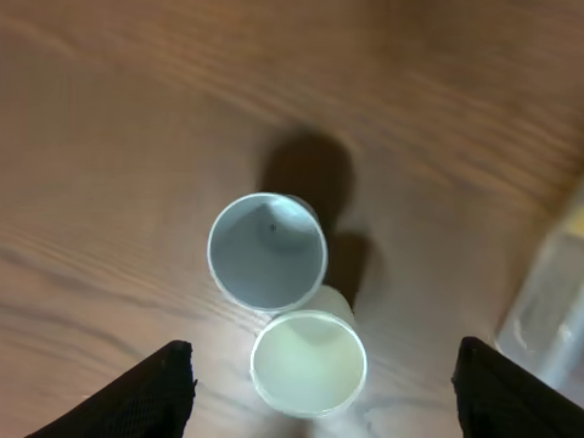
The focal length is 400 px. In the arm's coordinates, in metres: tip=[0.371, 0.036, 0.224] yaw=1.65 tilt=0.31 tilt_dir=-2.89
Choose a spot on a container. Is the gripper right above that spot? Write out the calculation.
Container: at (574, 305)
Going straight down, the gripper lands at: (331, 217)
Gap right in the image ≈ 0.145 m
Gap up in the image ≈ -0.036 m
Image right, in the arm's axes = (cos(yaw), sin(yaw)) = (cos(1.65), sin(1.65)) = (-0.079, 0.997)
Image up, in the arm's axes = (-sin(yaw), cos(yaw)) = (-0.997, -0.079)
Move = gap right · image right + gap up · image up = 0.145 · (-0.079, 0.997) + (-0.036) · (-0.997, -0.079) = (0.024, 0.147) m
Goal = tip + move = (0.371, 0.036) + (0.024, 0.147) = (0.395, 0.183) m
Length of the move = √(0.024² + 0.147²) = 0.149 m
Lined up (within 0.02 m)? 0.149 ≥ 0.02, so no
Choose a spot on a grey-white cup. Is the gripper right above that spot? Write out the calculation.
Grey-white cup: at (267, 248)
Going straight down, the gripper lands at: (331, 217)
Gap right in the image ≈ -0.053 m
Gap up in the image ≈ -0.027 m
Image right, in the arm's axes = (cos(yaw), sin(yaw)) = (cos(1.65), sin(1.65)) = (-0.079, 0.997)
Image up, in the arm's axes = (-sin(yaw), cos(yaw)) = (-0.997, -0.079)
Move = gap right · image right + gap up · image up = -0.053 · (-0.079, 0.997) + (-0.027) · (-0.997, -0.079) = (0.031, -0.051) m
Goal = tip + move = (0.371, 0.036) + (0.031, -0.051) = (0.402, -0.015) m
Length of the move = √(0.031² + (-0.051)²) = 0.060 m
Lined up (within 0.02 m)? 0.060 ≥ 0.02, so no
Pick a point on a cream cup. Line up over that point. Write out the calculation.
Cream cup: at (309, 360)
Going straight down, the gripper lands at: (331, 217)
Gap right in the image ≈ -0.015 m
Gap up in the image ≈ -0.109 m
Image right, in the arm's axes = (cos(yaw), sin(yaw)) = (cos(1.65), sin(1.65)) = (-0.079, 0.997)
Image up, in the arm's axes = (-sin(yaw), cos(yaw)) = (-0.997, -0.079)
Move = gap right · image right + gap up · image up = -0.015 · (-0.079, 0.997) + (-0.109) · (-0.997, -0.079) = (0.110, -0.006) m
Goal = tip + move = (0.371, 0.036) + (0.110, -0.006) = (0.481, 0.030) m
Length of the move = √(0.110² + (-0.006)²) = 0.110 m
Lined up to begin with (within 0.02 m)? 0.110 ≥ 0.02, so no
